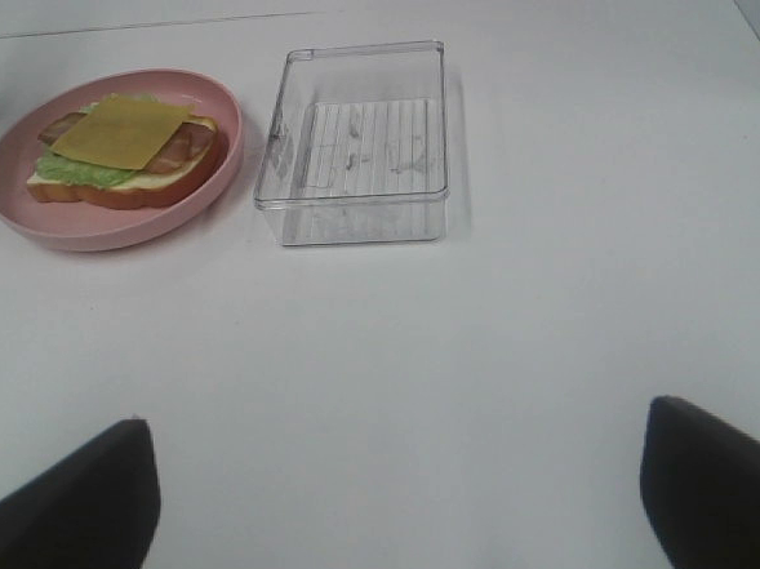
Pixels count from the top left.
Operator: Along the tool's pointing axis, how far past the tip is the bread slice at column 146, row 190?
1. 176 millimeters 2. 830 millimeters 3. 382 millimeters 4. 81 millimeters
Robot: 3
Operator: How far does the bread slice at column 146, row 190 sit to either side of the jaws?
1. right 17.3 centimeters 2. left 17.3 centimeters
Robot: 2
